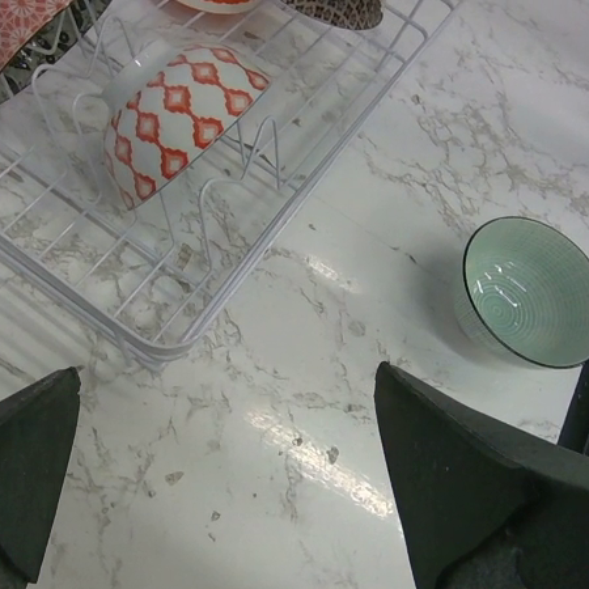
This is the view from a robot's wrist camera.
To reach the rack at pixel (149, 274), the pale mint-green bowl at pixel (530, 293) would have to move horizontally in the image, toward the left.
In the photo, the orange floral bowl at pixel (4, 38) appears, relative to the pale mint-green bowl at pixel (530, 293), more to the left.
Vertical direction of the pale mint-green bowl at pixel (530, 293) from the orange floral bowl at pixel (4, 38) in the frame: down
